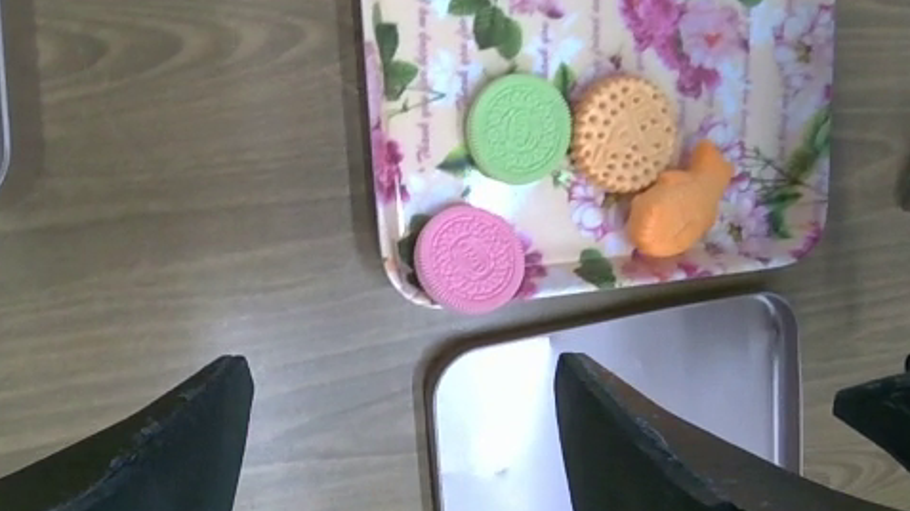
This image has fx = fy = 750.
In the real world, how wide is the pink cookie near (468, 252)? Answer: 0.046 meters
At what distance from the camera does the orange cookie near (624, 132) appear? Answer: 0.309 meters
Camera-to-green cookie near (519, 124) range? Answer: 0.301 meters
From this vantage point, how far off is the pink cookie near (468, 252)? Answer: 0.297 meters
